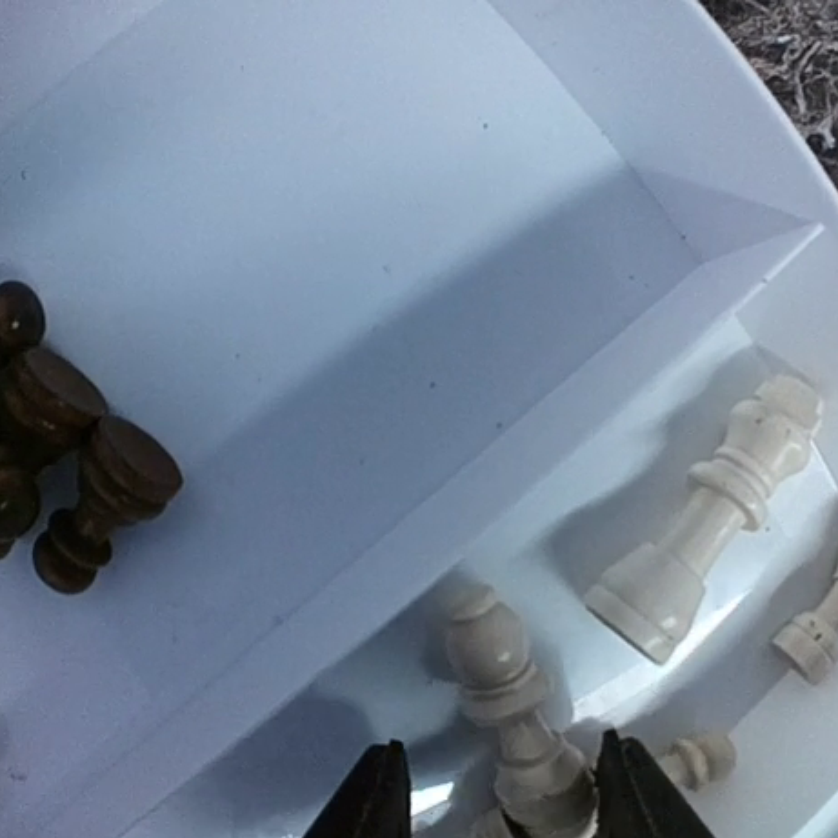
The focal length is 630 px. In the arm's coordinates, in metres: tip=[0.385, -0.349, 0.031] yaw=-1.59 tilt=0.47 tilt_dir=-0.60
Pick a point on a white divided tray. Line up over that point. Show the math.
White divided tray: pixel (435, 273)
Spot straight below the gripper: (504, 767)
Offset right in the picture ≈ -0.008 m
Offset up in the picture ≈ 0.080 m
Picture right, in the arm's axes = (cos(yaw), sin(yaw)) = (cos(-1.59), sin(-1.59)) = (-0.019, -1.000)
Picture up, in the arm's axes = (-sin(yaw), cos(yaw)) = (1.000, -0.019)
Move = offset right · picture right + offset up · picture up = -0.008 · (-0.019, -1.000) + 0.080 · (1.000, -0.019) = (0.080, 0.006) m
New position = tip + move = (0.385, -0.349) + (0.080, 0.006) = (0.465, -0.343) m
Length of the move = √(0.080² + 0.006²) = 0.080 m
Lined up to begin with (within 0.02 m)? 0.080 ≥ 0.02, so no
